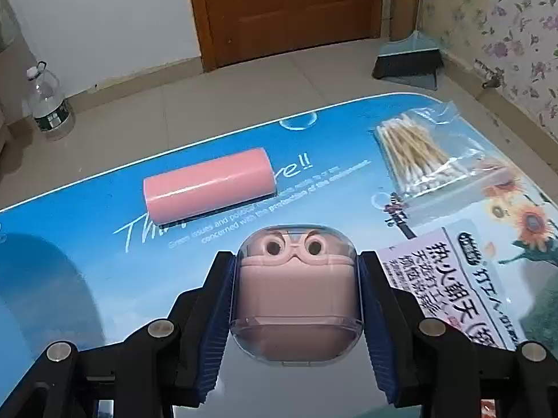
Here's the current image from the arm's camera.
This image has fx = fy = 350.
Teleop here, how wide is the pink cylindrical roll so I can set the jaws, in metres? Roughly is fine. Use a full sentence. From the image, the width of the pink cylindrical roll is estimated at 0.03m.
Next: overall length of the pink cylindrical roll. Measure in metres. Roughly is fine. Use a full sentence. In the real world, the longest dimension of the pink cylindrical roll is about 0.09m.
